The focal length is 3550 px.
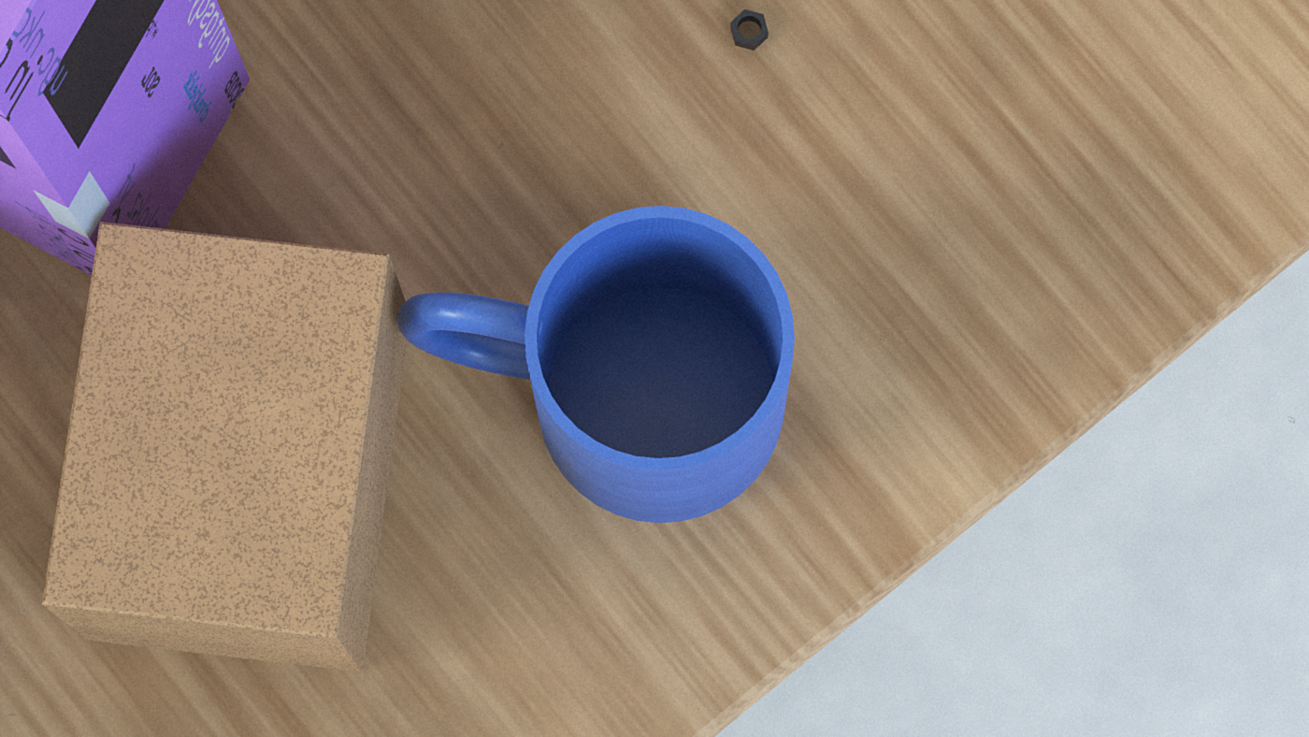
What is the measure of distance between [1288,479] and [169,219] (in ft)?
2.64

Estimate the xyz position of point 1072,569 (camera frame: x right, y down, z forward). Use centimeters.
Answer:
(19.5, 9.4, 165.7)

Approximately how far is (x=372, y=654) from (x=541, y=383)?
0.11 m

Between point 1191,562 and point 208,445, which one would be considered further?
point 1191,562

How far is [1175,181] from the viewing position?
3.266 feet

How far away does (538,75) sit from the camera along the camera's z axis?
100.3cm

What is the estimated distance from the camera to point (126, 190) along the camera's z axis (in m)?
0.94

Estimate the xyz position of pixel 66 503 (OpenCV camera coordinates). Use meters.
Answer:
(-0.149, 0.034, 0.903)

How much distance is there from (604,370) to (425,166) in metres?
0.08

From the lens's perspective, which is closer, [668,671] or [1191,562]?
[668,671]

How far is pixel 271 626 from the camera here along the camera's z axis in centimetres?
89.6

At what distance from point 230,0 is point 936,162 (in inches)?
8.08

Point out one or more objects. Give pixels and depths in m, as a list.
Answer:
- box [228, 447]: 0.906 m
- mug [639, 358]: 0.982 m

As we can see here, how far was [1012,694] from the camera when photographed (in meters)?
1.65

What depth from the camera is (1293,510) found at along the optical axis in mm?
1662

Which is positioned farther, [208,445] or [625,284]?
[625,284]

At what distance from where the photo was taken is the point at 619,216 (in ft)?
2.98

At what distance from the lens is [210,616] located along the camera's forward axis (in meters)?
0.90
